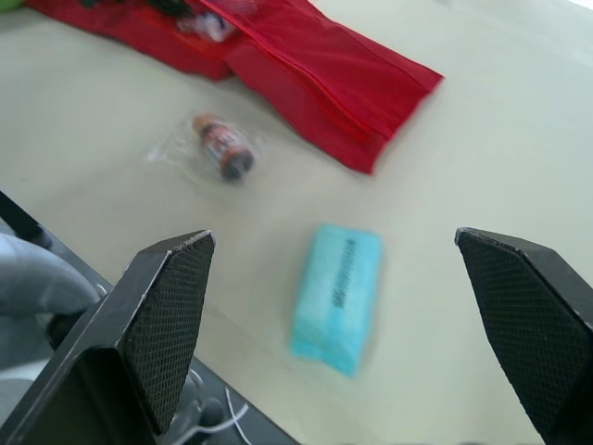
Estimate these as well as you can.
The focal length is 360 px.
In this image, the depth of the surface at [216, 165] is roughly 28 centimetres.
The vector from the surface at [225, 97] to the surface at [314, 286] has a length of 21 centimetres.
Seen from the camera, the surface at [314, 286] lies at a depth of 22 centimetres.
